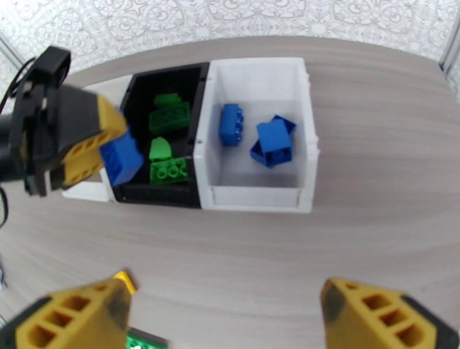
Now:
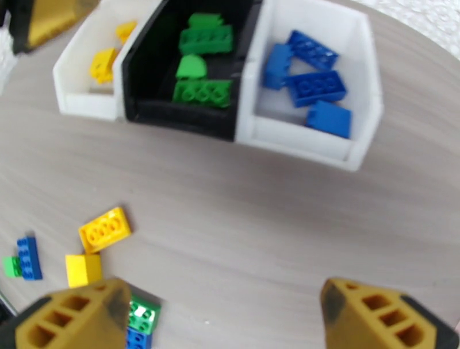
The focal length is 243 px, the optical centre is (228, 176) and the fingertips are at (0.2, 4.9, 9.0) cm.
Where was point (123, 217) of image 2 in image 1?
[127, 278]
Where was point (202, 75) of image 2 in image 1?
[169, 155]
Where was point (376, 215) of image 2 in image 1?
[343, 243]
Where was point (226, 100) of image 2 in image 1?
[188, 177]
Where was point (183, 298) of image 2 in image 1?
[186, 337]
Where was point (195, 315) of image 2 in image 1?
out of view
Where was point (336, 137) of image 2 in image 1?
[283, 188]
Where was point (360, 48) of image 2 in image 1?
[298, 95]
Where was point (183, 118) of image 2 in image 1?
[159, 196]
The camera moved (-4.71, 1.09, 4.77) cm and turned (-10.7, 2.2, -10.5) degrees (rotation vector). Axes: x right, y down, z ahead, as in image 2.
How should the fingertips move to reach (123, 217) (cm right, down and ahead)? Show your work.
Same point in image 1: (127, 278)
Lens distortion: too large to triangulate
Estimated depth ≈ 23.4 cm
Right of the camera ≈ -11.1 cm
Down from the camera ≈ 4.3 cm
Offset = (right, down, depth) - fingertips = (-11.1, 4.3, 23.4) - (0.2, 4.9, 9.0) = (-11.3, -0.6, 14.4) cm
Between the fingers? no
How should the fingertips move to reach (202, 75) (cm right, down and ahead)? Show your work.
Same point in image 1: (169, 155)
Lens distortion: small
Corrected for the turn = (169, 155) rotated by (10.7, -2.2, 10.5) degrees = (166, 96)
Parallax in x = 166 - 202 = -36 px
Pixels from centre = 166 - 228 = -62 px
Depth = (focal length * move right - pixels from centre * move ahead) / parallax = (243 * (-4.71) - (-62) * 4.77) / (-36) = (-1144.53 - (-295.74)) / (-36) = -848.79 / (-36) = 23.6 cm
Right of the camera ≈ -2.7 cm
Down from the camera ≈ -10.5 cm
Offset = (right, down, depth) - fingertips = (-2.7, -10.5, 23.6) - (0.2, 4.9, 9.0) = (-2.9, -15.4, 14.6) cm
Between the fingers? no
